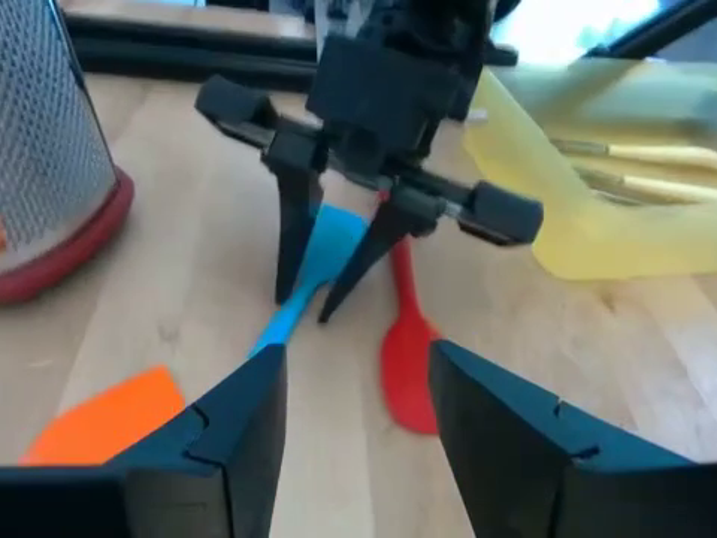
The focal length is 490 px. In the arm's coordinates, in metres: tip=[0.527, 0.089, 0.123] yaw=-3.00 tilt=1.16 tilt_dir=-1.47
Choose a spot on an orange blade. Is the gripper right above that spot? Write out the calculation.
Orange blade: pixel (103, 422)
Spot straight below the gripper: below the picture
Offset right in the picture ≈ -0.091 m
Offset up in the picture ≈ 0.041 m
Picture right, in the arm's axes = (cos(yaw), sin(yaw)) = (cos(-3.00), sin(-3.00)) = (-0.990, -0.141)
Picture up, in the arm's axes = (-sin(yaw), cos(yaw)) = (0.141, -0.990)
Move = offset right × picture right + offset up × picture up = -0.091 × (-0.990, -0.141) + 0.041 × (0.141, -0.990) = (0.096, -0.028) m
Target = tip + move = (0.527, 0.089) + (0.096, -0.028) = (0.623, 0.061) m
Length of the move = √(0.096² + (-0.028)²) = 0.100 m
Lined up (within 0.02 m)? 0.100 ≥ 0.02, so no
